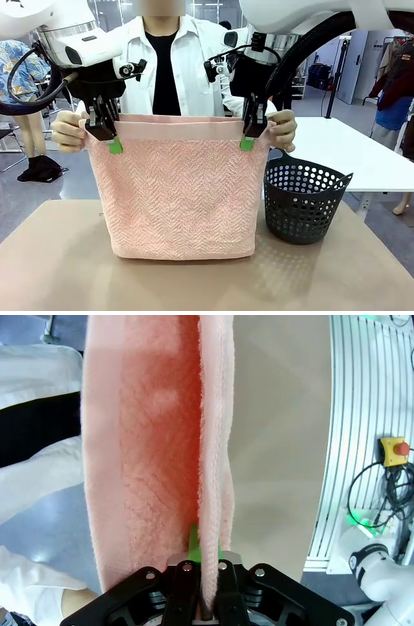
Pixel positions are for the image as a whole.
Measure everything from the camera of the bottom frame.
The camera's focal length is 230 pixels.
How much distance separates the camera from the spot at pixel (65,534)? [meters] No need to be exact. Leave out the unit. 1.78
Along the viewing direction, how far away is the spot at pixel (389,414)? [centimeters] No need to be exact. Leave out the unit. 53
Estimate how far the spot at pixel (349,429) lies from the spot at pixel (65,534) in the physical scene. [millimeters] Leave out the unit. 2150
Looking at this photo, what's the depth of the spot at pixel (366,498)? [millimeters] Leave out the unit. 603
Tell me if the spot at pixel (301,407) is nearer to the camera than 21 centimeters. no
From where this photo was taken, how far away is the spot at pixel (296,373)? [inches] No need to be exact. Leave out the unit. 17
